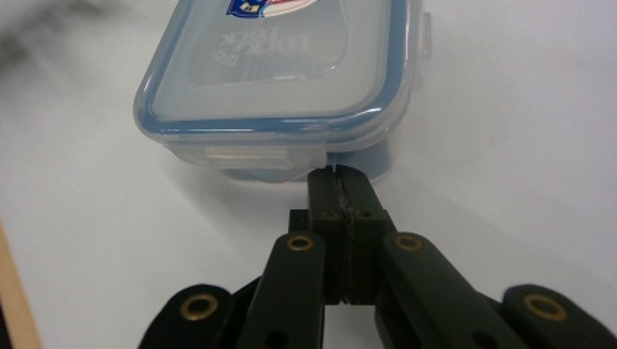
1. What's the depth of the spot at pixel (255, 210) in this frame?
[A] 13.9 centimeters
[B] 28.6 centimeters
[A]
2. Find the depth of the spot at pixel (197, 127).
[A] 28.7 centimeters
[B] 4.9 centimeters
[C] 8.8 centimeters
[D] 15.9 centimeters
[C]
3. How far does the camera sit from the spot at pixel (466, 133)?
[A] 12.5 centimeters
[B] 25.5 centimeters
[A]
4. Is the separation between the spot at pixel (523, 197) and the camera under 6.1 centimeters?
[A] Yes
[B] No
[B]
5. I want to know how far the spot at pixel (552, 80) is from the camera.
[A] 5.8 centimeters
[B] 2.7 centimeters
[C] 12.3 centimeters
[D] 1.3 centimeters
[C]
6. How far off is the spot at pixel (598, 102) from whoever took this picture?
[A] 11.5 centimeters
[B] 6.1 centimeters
[A]
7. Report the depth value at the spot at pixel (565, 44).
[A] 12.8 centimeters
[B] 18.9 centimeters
[A]
